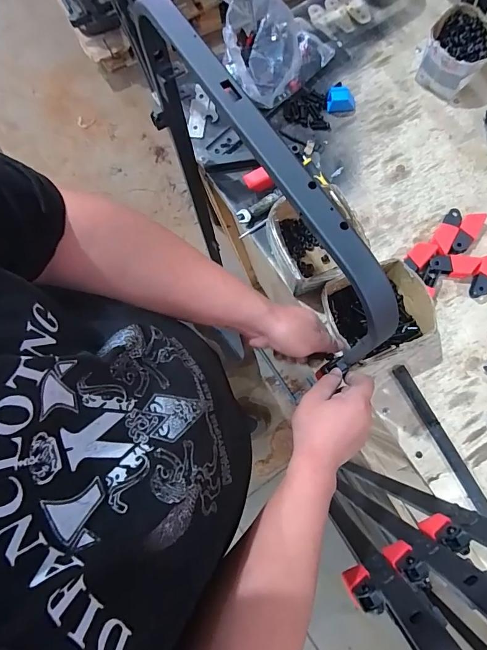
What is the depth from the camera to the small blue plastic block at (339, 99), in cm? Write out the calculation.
Edges: (340, 85), (340, 114)
Actual span across the line of sight ≈ 5.7 cm
Span in pixels = 114 − 85 = 29 px
Focal length ≈ 380 px
Distance from the camera = focal length × actual span / span in pixels = 380 × 5.7 / 29 = 74.7 cm
